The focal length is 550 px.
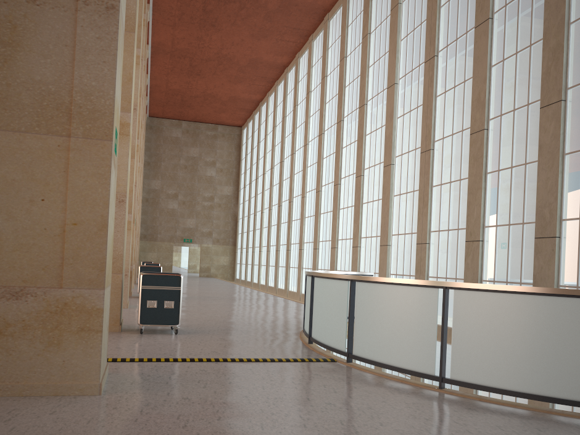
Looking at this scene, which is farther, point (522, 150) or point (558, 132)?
point (522, 150)

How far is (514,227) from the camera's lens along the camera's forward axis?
15.7 m

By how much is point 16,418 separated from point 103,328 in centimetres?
176

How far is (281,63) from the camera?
4306cm

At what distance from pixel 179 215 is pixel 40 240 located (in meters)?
54.3

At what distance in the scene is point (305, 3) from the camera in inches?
1306

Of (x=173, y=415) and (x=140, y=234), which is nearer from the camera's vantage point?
(x=173, y=415)

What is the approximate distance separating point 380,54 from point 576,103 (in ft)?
44.5

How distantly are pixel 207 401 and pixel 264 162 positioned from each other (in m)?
43.1

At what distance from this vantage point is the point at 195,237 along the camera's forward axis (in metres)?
61.3

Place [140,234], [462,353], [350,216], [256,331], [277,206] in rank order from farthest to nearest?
[140,234] > [277,206] > [350,216] > [256,331] > [462,353]

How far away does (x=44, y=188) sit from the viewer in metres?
7.45

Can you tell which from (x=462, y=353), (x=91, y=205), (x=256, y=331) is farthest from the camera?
(x=256, y=331)

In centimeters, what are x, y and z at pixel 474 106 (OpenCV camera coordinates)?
(598, -358, 1794)

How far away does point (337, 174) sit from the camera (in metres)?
30.3

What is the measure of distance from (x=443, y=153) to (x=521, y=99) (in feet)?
13.9

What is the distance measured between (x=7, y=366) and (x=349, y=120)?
968 inches

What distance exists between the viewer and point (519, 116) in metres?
16.0

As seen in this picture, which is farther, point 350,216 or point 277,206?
point 277,206

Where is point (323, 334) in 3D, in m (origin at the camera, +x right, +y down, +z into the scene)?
(0.73, 2.61, 11.99)

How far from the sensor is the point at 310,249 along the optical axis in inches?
1367

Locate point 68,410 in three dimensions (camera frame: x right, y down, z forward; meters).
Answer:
(-2.72, 2.37, 6.57)

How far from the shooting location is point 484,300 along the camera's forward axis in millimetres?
8353
